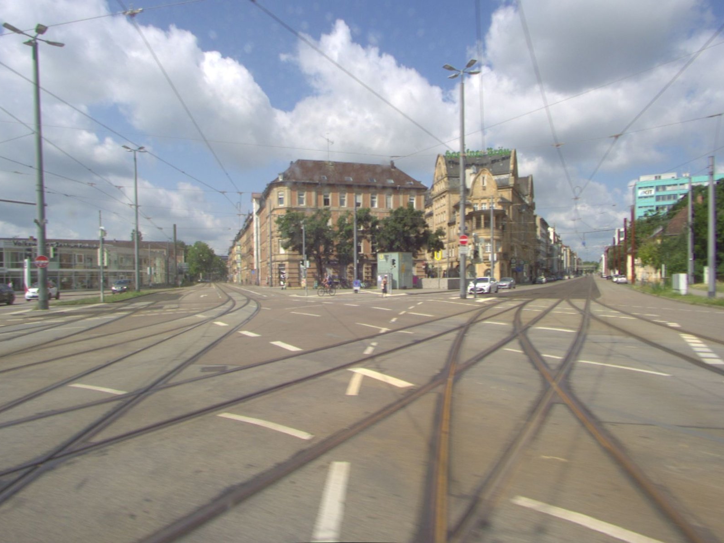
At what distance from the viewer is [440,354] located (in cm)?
844

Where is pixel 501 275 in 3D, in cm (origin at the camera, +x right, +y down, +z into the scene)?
(2446, 69, 7915)

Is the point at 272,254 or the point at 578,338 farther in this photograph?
the point at 272,254

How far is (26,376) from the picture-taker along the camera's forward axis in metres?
6.68

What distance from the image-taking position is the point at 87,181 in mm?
19924

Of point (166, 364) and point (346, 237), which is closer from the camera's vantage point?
point (166, 364)

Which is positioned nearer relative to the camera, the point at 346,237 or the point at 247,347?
the point at 247,347

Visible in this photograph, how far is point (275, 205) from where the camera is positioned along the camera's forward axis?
68119 millimetres

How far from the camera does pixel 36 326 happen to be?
14396mm

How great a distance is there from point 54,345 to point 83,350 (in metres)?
1.31

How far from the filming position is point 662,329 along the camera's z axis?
12168 mm

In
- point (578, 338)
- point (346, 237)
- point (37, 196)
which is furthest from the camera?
point (346, 237)

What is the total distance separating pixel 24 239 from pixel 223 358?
7011 cm

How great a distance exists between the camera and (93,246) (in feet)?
230

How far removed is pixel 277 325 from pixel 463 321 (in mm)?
5968

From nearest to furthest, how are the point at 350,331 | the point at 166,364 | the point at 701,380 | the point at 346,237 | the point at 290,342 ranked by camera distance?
the point at 701,380, the point at 166,364, the point at 290,342, the point at 350,331, the point at 346,237

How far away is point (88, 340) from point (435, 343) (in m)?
8.50

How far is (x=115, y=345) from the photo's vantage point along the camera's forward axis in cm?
997

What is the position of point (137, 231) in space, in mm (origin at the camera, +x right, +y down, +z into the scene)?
(-22815, -3945, 44284)

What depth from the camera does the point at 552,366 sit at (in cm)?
737

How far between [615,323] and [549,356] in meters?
7.14

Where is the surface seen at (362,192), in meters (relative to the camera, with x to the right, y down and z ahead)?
(0.02, -12.14, 71.10)

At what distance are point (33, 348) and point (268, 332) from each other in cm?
533
